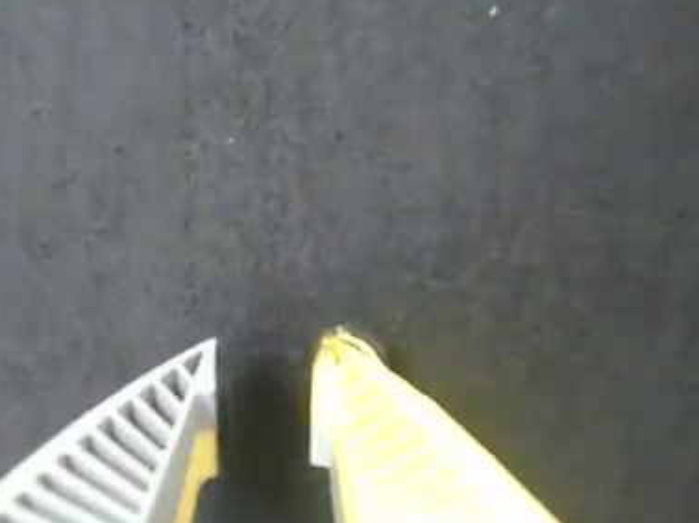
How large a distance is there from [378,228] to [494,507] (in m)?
0.06

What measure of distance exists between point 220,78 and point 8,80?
0.04 m

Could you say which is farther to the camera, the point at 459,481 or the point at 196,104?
the point at 196,104

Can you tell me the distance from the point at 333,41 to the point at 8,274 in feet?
0.23

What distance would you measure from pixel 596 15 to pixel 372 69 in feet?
0.11

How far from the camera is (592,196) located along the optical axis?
0.13 m

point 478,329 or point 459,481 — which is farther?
point 478,329

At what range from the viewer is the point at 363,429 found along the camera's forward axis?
0.336 feet

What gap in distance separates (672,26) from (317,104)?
2.12 inches

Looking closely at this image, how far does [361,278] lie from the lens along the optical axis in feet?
0.44

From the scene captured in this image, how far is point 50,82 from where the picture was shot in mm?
142

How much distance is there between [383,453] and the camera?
98 mm

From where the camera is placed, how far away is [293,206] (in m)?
0.14

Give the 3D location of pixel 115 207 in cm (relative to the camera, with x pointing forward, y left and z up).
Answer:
(14.1, 4.0, 0.9)

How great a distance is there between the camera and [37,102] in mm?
142

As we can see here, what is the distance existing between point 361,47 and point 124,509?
0.08 metres

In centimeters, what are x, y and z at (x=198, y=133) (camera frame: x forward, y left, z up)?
(13.9, 2.5, 2.1)

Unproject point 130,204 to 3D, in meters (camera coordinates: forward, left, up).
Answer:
(0.141, 0.037, 0.010)

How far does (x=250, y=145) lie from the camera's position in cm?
13.8

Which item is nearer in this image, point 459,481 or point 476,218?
point 459,481

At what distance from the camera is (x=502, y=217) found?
132 mm
